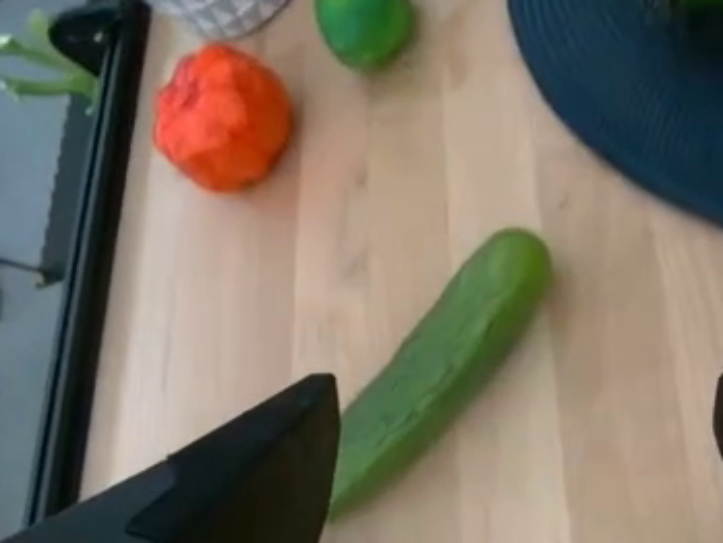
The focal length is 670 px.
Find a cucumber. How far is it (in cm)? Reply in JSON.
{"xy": [431, 363], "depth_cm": 26.3}
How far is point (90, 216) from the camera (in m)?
0.44
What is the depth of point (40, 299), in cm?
202.1
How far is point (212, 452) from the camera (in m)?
0.08
